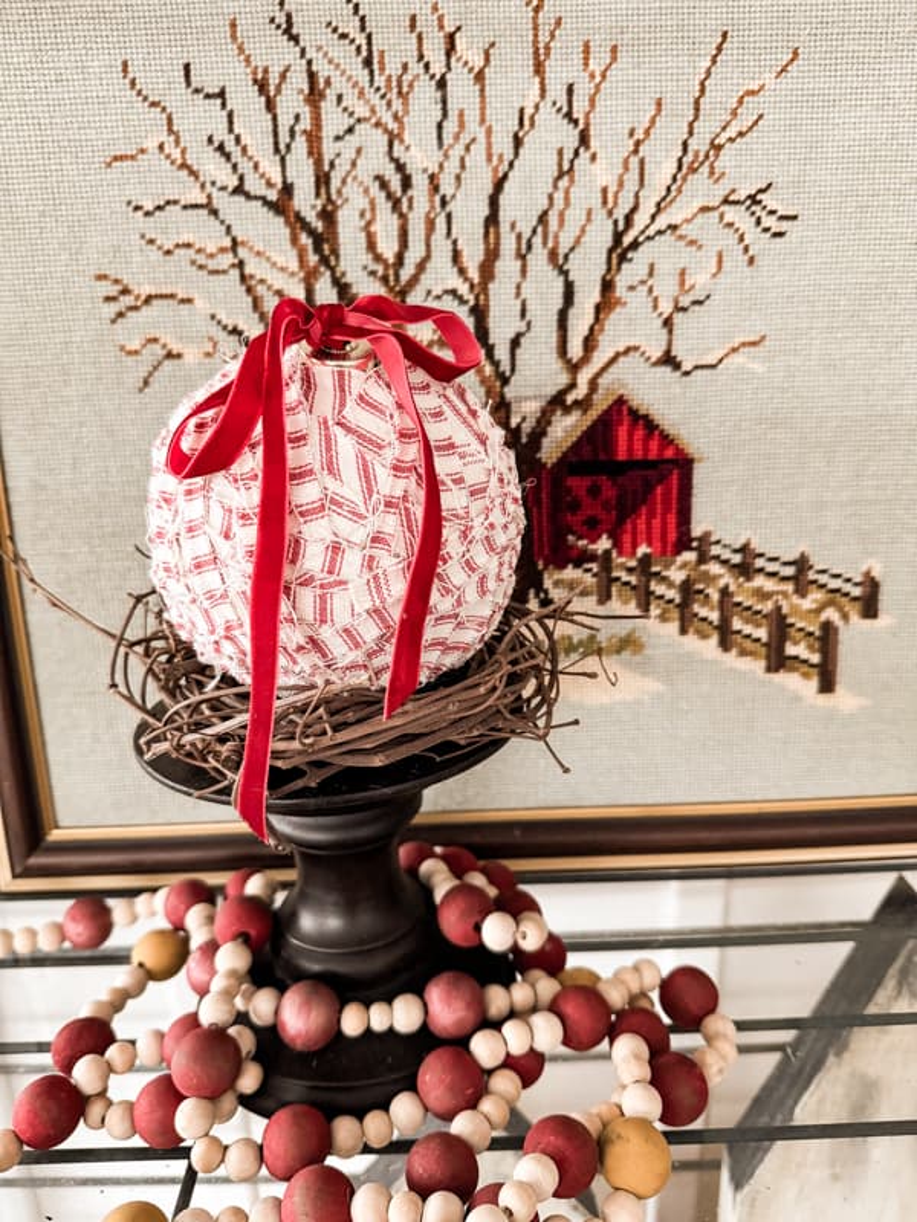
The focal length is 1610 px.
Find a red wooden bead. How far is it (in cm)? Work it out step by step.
Location: (442, 1166)
Opposite edges: (407, 1161), (477, 1170)
Apparent span = sqrt((477 - 407)^2 + (1170 - 1161)^2) = 71 px
True span ≈ 2.1 cm
Depth = focal length * true span / apparent span = 1610 * 2.1 / 71 = 47.6 cm
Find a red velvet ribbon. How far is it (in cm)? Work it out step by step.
Location: (272, 497)
Opposite edges: (263, 836), (346, 309)
Apparent span = sqrt((346 - 263)^2 + (836 - 309)^2) = 533 px
True span ≈ 14.7 cm
Depth = focal length * true span / apparent span = 1610 * 14.7 / 533 = 44.4 cm
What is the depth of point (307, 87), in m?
0.54
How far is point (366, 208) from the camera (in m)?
0.55
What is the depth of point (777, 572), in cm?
59.3
